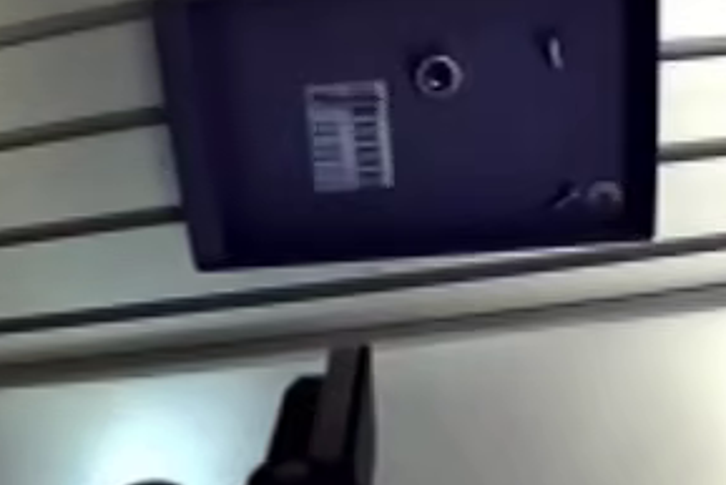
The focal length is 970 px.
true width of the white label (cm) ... 3.6
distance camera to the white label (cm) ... 42.6
